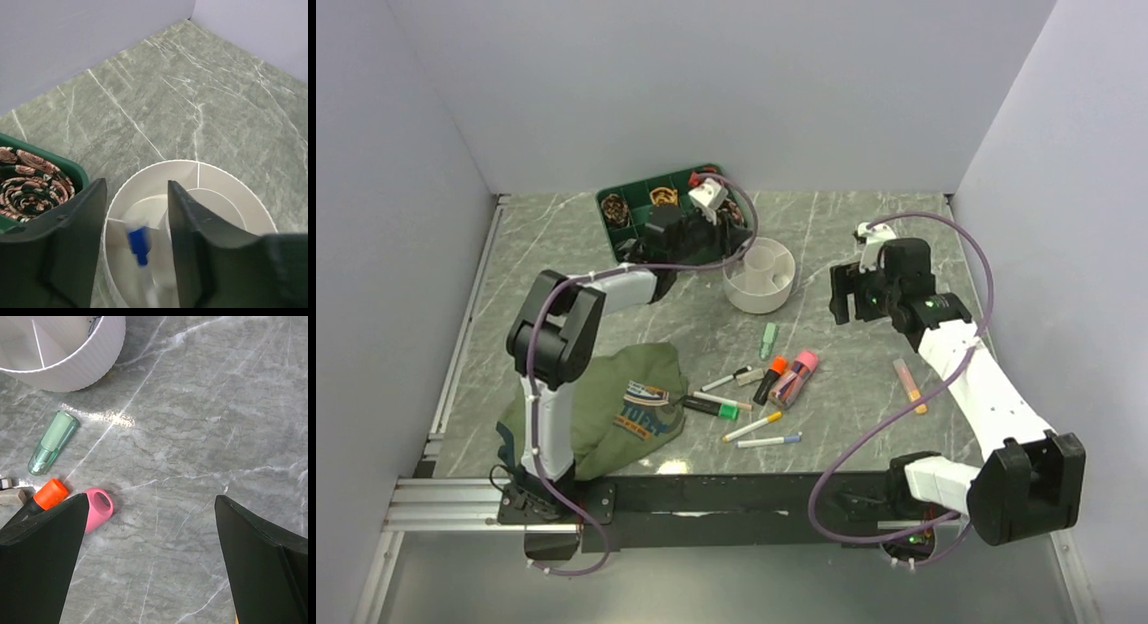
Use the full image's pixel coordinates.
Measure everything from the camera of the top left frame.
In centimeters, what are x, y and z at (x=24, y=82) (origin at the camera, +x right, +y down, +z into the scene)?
(-18.7, -10.2, 35.4)

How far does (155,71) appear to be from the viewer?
47.5 cm

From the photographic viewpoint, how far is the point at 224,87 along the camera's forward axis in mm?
485

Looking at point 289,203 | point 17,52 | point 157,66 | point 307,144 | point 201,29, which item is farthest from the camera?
point 201,29

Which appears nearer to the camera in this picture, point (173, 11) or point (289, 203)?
point (289, 203)

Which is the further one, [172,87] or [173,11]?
[173,11]

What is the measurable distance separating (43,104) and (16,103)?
3.7cm

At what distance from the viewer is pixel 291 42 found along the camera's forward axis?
54.1cm

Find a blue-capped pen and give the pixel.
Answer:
(138,243)

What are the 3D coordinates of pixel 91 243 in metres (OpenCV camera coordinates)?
(-0.025, 0.036, 0.101)

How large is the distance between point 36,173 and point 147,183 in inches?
4.38

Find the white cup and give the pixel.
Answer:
(225, 192)

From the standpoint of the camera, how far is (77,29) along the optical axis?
378 mm

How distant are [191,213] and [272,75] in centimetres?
54.2

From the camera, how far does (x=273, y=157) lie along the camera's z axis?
401mm

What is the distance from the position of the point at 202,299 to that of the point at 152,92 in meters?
0.41

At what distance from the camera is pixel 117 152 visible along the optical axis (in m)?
0.35

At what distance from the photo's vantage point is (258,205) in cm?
23.3

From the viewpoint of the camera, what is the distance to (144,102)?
42.1cm
